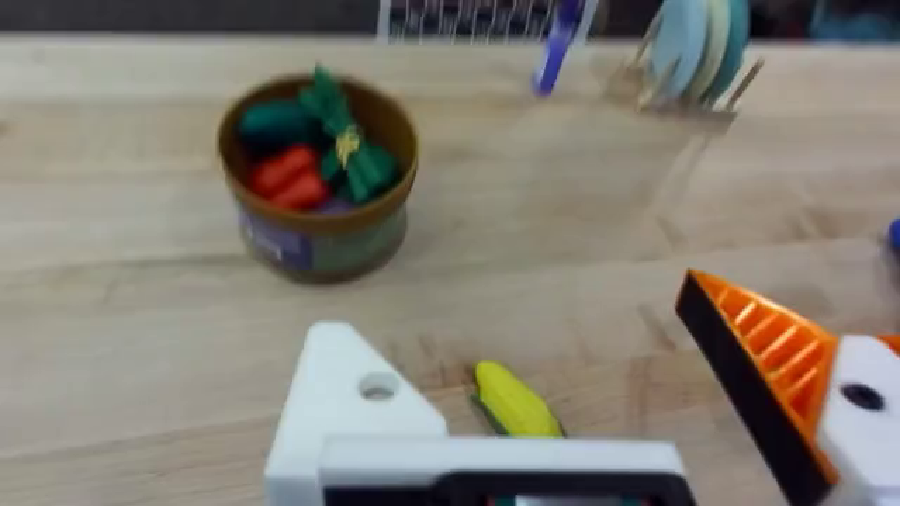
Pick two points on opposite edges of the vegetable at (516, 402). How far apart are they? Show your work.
Physical size ≈ 3.8 cm
Edges: (493, 425), (531, 388)
Size in pixels = √((531 - 493)² + (425 - 388)²) = 53 px
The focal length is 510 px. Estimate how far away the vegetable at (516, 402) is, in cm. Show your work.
Distance from the camera = focal length · physical size / size in pixels = 510 · 3.8 / 53 = 36.6 cm
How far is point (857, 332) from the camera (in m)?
0.472
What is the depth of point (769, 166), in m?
0.580
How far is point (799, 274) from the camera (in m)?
0.499
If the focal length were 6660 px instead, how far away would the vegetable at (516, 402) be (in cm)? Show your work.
Distance from the camera = focal length · physical size / size in pixels = 6660 · 3.8 / 53 = 477.5 cm
